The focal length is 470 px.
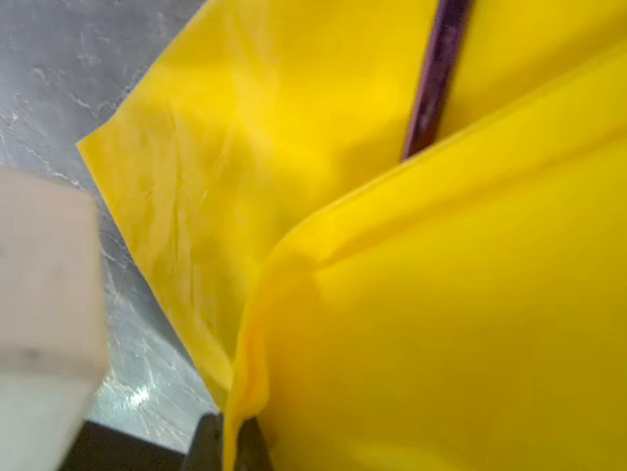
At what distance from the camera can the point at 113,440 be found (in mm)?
114

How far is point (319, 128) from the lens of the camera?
0.310ft

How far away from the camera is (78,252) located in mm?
57

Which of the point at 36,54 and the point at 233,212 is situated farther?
the point at 36,54

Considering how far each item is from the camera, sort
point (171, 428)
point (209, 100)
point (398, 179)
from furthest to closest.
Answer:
point (171, 428) → point (209, 100) → point (398, 179)

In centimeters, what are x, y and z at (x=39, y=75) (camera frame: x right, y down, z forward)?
(-10.7, -5.8, 16.4)

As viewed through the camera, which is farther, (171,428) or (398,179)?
(171,428)

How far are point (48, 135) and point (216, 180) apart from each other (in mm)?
107

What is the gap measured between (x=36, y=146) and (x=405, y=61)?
17.6cm

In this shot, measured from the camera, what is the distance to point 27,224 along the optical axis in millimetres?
55

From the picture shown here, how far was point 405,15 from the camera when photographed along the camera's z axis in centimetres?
7.7

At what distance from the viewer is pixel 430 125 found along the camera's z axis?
0.082 metres

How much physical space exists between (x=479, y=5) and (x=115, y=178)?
0.116 metres

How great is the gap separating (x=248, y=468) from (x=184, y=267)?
0.073 meters

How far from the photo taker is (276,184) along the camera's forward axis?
107 millimetres

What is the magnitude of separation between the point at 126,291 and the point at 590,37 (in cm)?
16.7

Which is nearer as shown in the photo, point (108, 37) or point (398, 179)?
point (398, 179)

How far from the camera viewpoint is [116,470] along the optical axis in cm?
11.0

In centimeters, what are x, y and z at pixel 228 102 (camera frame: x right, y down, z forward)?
(-2.0, -2.9, 10.5)

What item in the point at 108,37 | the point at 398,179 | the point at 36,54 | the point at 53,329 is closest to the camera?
the point at 53,329

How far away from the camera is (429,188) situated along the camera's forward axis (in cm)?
8.4

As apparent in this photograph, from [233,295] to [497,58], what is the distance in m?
0.087

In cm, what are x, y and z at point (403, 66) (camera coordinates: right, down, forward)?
(1.4, -2.7, 8.1)
